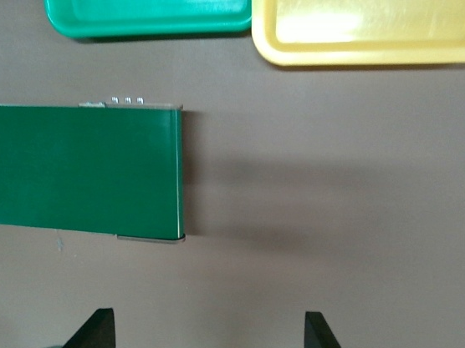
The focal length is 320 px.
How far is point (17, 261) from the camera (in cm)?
51.8
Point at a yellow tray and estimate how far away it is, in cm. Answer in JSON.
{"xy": [374, 28], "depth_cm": 34.9}
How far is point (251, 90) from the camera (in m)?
0.388
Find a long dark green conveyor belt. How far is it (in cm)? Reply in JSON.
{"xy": [74, 167], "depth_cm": 37.4}
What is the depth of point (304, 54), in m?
0.343
